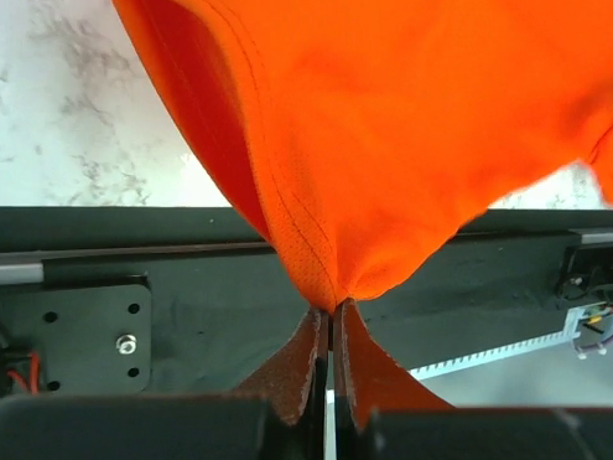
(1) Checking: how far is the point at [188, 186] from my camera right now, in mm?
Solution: 279 mm
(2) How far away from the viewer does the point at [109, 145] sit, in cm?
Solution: 25.3 cm
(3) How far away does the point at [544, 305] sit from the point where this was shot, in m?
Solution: 0.488 m
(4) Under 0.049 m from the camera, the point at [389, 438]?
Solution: yes
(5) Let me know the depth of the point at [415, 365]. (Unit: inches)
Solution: 16.2 in
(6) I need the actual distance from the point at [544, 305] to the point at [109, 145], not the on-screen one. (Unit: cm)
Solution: 43.7 cm
